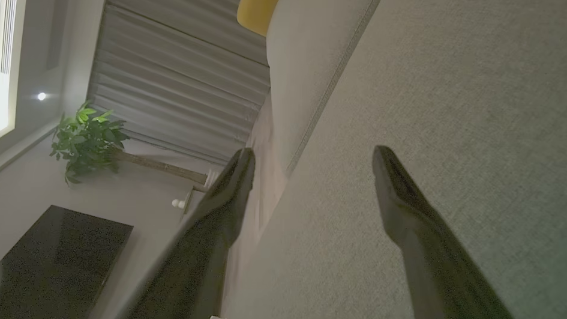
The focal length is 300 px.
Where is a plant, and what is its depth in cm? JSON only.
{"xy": [84, 139], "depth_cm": 307.9}
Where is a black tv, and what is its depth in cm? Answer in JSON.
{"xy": [44, 265], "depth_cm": 212.9}
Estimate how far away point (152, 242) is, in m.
2.79
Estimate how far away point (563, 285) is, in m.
0.11
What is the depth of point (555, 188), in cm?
12.5
